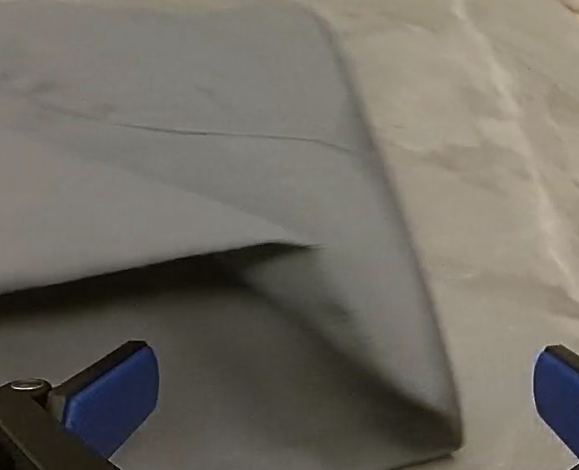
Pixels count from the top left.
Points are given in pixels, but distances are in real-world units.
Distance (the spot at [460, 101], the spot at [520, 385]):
6 inches.
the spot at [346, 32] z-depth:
13 inches.
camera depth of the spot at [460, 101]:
11 inches.
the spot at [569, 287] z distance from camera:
8 inches.
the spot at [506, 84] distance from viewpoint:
12 inches.
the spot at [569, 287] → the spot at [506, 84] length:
5 inches.
